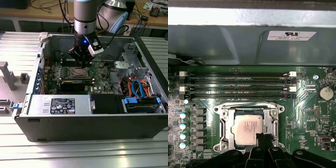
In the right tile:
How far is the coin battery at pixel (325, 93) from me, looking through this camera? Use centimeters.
Estimated at 19.7 centimeters.
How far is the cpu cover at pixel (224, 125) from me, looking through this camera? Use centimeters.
Estimated at 19.5 centimeters.
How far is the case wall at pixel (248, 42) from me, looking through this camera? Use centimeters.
Estimated at 10.8 centimeters.
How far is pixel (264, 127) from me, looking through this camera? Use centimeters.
Estimated at 19.3 centimeters.
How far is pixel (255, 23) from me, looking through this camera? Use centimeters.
Estimated at 5.4 centimeters.
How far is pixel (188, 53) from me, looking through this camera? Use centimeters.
Estimated at 15.6 centimeters.
